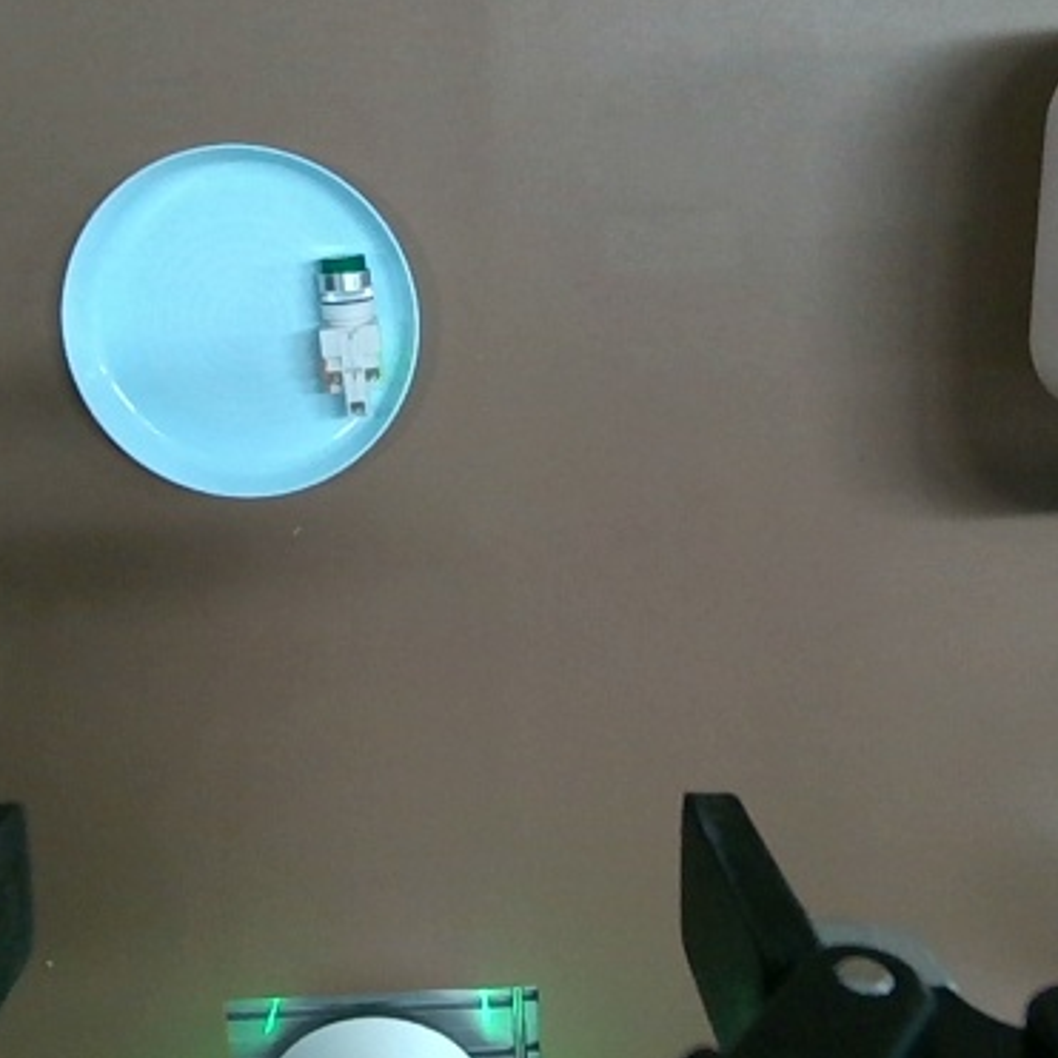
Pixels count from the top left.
The physical width of the light blue plate at <189, 300> comes out to 7.3 inches.
